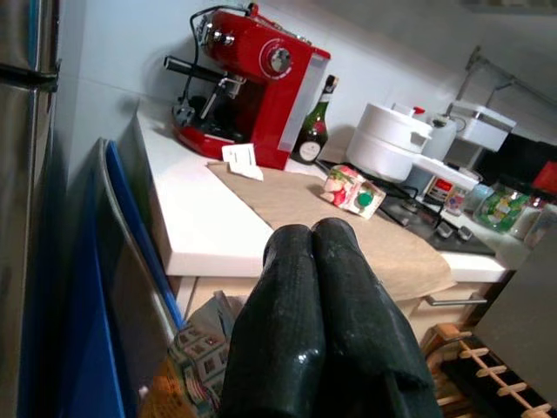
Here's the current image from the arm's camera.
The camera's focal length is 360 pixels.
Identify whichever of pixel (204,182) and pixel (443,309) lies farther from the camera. Pixel (443,309).
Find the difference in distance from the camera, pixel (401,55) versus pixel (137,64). Just about 26.5 cm.
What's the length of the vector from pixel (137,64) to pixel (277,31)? Approximately 33.7 cm.
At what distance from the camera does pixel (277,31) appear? 63.7 cm.
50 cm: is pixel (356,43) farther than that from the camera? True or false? True.
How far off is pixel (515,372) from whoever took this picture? That's 71.4 cm.
